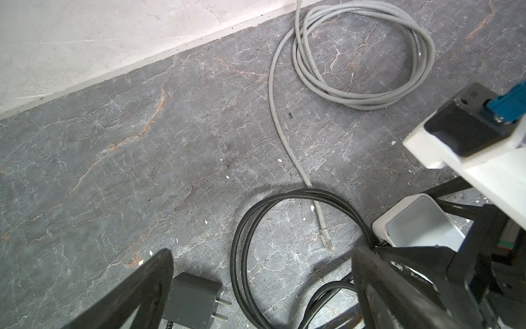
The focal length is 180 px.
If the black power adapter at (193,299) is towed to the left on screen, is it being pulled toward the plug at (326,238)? no
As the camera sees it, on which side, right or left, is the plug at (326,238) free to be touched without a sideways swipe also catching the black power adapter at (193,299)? right
